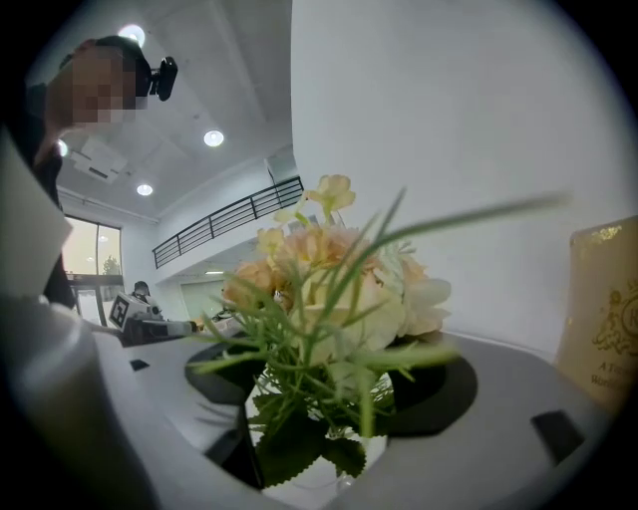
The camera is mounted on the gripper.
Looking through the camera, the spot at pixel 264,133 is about 401.2 centimetres away.
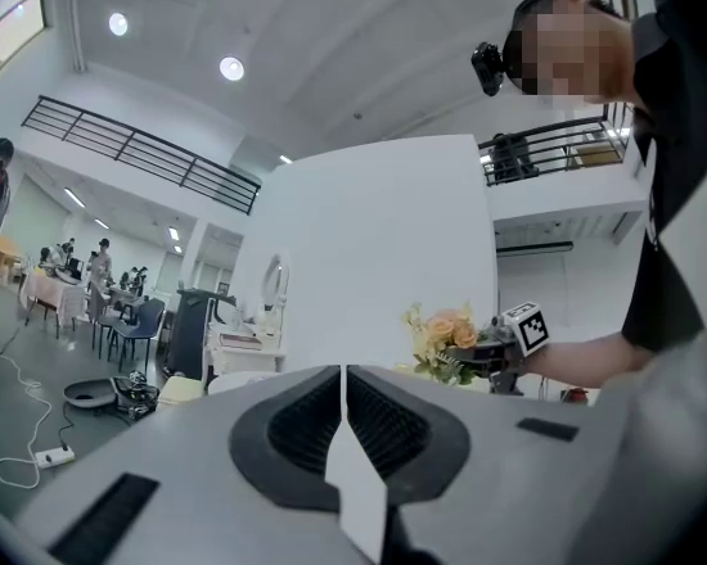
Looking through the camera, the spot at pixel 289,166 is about 261.0 centimetres away.
